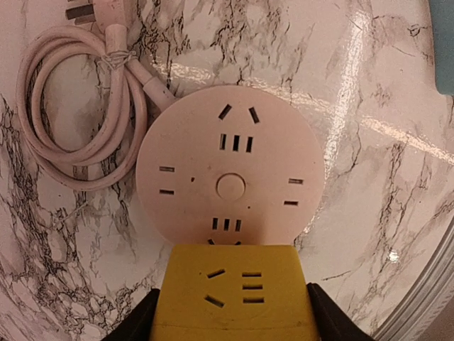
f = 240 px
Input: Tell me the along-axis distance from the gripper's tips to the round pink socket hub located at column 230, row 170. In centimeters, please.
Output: Around 4.6 cm to go.
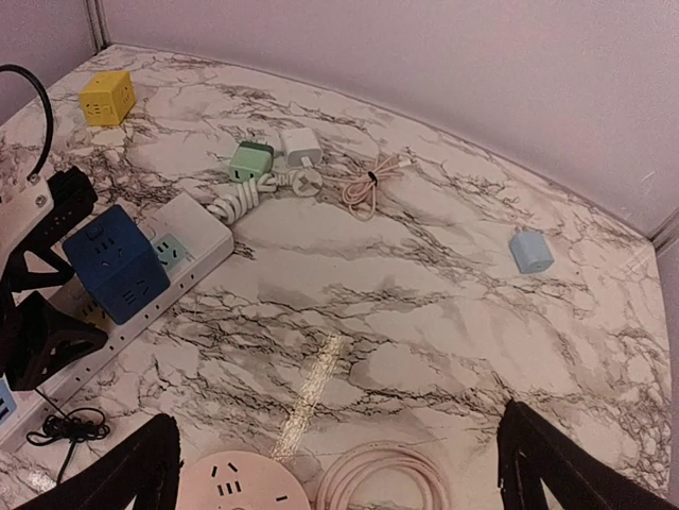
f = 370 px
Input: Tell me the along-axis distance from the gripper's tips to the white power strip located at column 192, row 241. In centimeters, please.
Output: Around 22.7 cm to go.
